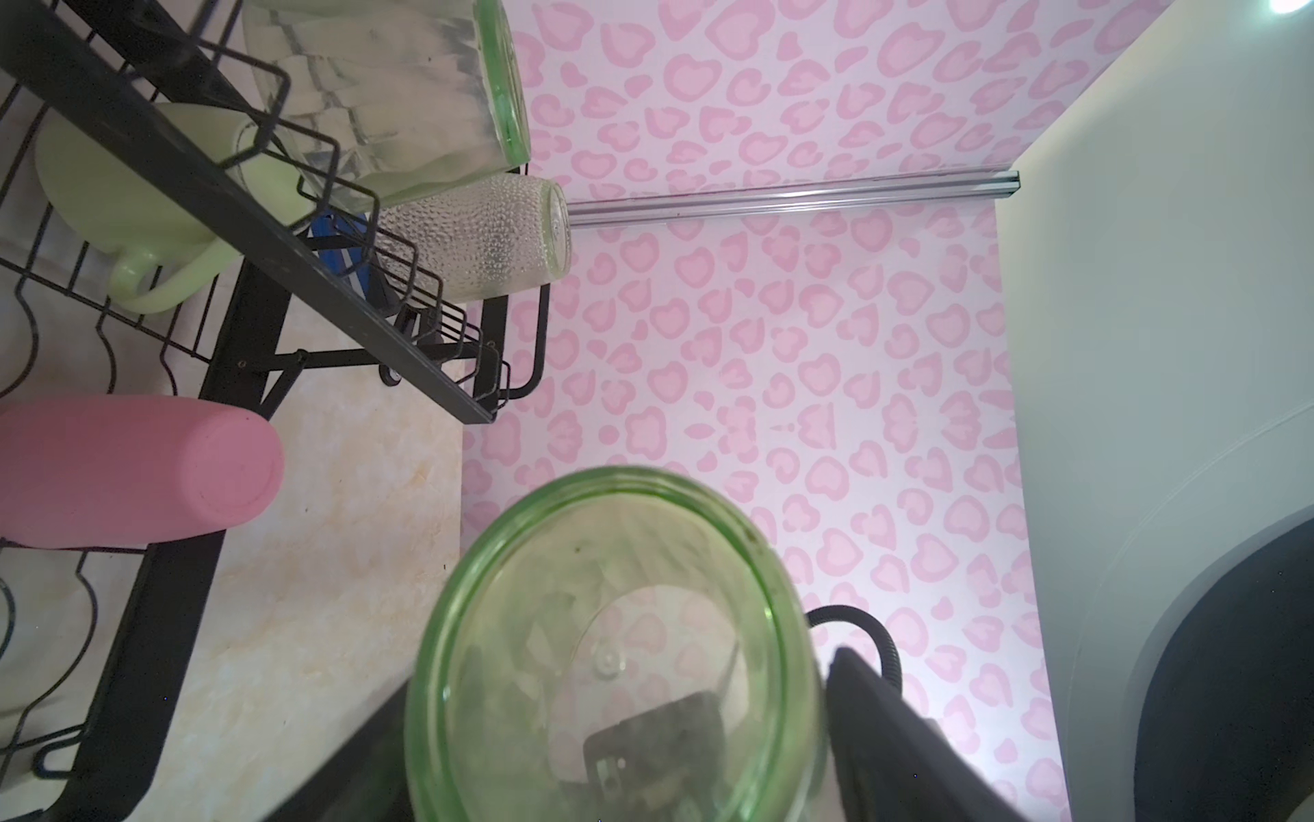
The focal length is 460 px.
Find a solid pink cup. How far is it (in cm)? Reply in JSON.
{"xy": [120, 472], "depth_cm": 21.8}
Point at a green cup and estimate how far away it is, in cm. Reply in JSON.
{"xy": [116, 209], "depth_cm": 25.3}
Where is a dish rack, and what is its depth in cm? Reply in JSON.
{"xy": [376, 315], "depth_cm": 17.9}
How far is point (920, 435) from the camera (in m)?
0.780
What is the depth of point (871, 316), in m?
0.804
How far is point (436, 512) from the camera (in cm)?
68.4
